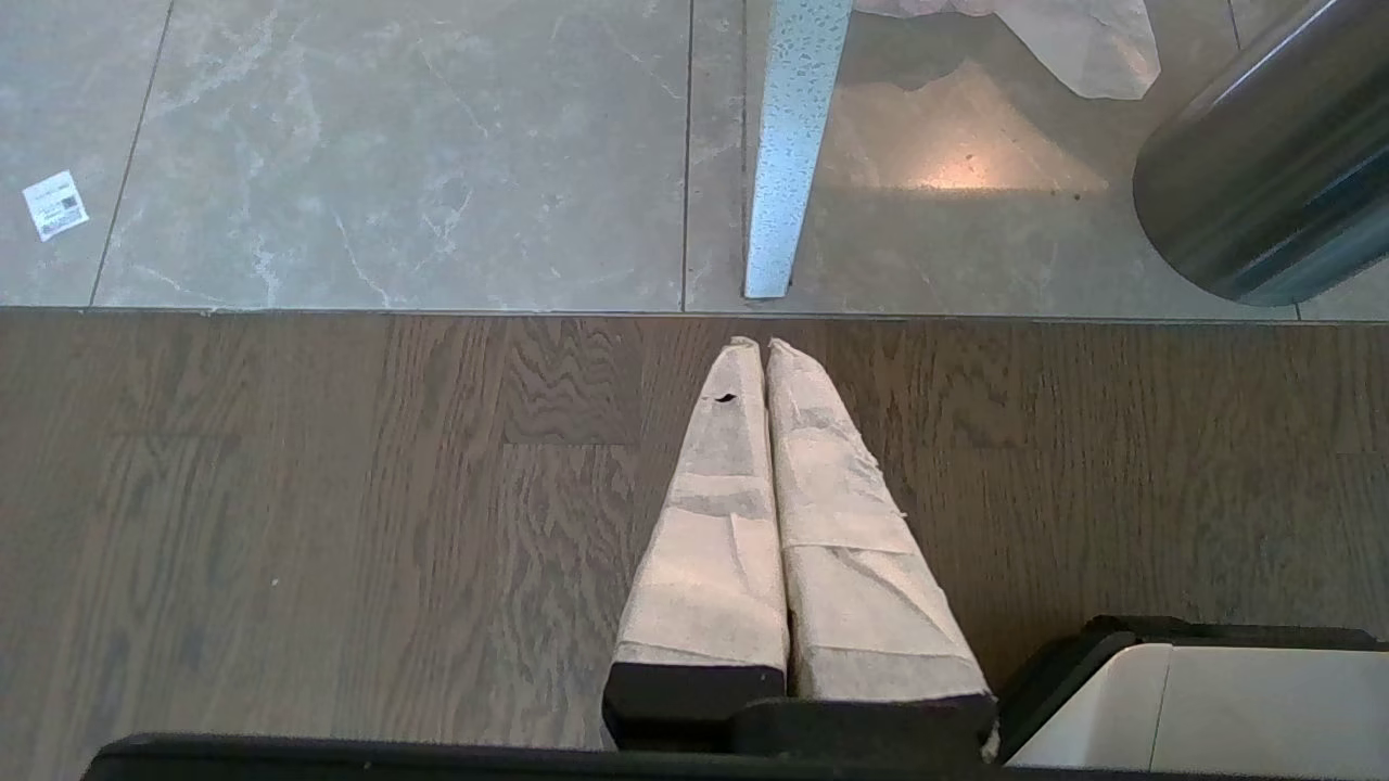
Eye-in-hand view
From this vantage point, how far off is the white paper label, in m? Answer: 0.767 meters
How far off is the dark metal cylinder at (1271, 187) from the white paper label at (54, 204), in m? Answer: 1.199 meters
